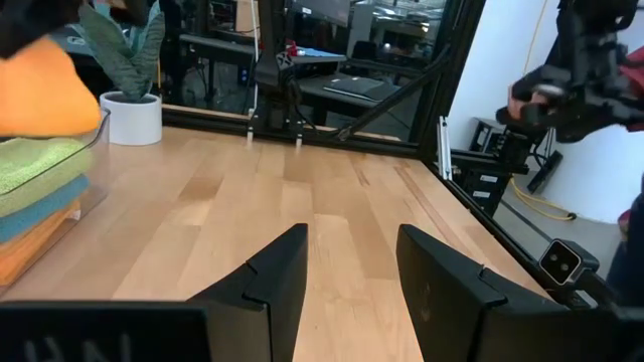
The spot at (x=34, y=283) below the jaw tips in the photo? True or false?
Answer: true
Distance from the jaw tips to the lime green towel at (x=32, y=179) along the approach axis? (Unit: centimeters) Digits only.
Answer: 15.2
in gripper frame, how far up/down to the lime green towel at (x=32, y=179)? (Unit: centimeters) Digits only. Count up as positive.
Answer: -3.1
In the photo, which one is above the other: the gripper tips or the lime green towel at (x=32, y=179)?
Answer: the lime green towel at (x=32, y=179)
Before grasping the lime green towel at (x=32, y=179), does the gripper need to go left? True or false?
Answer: true
